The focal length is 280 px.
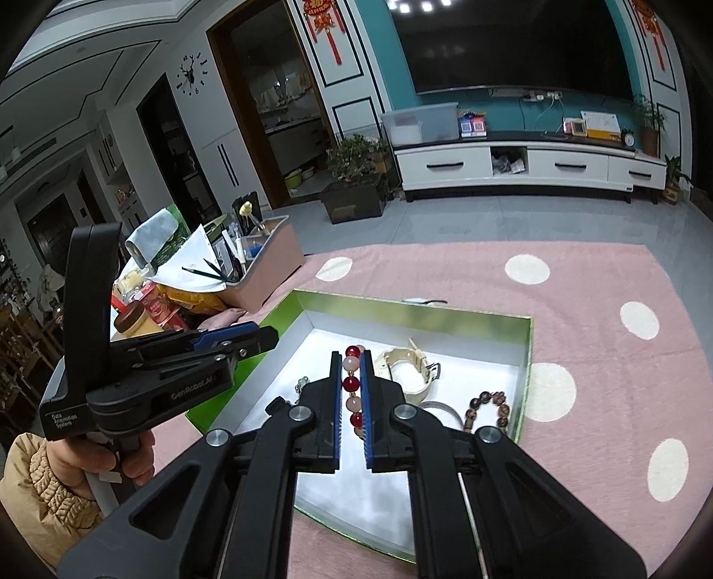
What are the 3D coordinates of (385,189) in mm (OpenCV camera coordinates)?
(228, -692, 1799)

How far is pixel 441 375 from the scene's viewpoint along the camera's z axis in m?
0.264

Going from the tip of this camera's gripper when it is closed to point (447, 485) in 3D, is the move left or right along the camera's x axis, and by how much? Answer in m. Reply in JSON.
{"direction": "right", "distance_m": 0.020}

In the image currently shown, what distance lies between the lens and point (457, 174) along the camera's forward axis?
1.507 meters

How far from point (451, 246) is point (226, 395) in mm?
398

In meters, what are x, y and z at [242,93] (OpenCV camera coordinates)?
(-1.058, -1.879, 1.975)

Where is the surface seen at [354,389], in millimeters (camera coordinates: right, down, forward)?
(1, 45, 119)

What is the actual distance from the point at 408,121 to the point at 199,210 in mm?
3330

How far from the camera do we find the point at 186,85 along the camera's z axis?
1.869 meters

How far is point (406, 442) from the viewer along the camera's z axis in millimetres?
68

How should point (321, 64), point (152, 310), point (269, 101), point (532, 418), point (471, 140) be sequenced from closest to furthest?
1. point (532, 418)
2. point (152, 310)
3. point (471, 140)
4. point (321, 64)
5. point (269, 101)

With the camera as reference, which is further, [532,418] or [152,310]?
[152,310]

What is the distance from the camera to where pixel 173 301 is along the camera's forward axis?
1.433 feet

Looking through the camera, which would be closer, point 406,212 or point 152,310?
point 152,310

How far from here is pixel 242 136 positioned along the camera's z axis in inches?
85.13

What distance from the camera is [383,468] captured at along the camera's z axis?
0.064 metres

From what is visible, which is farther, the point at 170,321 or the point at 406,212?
the point at 406,212

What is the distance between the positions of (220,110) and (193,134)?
0.534 m

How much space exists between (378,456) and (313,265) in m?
0.486

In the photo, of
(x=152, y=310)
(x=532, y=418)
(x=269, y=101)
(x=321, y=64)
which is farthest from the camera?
(x=269, y=101)

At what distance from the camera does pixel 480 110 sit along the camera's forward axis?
1.416 metres

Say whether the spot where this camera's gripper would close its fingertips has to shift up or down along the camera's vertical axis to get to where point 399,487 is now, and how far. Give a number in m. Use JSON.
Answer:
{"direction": "down", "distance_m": 0.131}

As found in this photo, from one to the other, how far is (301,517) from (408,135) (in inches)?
70.29

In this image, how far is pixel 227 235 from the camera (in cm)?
45.1

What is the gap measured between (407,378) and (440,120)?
1.609 metres

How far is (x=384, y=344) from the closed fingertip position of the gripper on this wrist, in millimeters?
197

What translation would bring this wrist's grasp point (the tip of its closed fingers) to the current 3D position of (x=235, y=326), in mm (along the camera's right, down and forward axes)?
(-95, -7, 75)
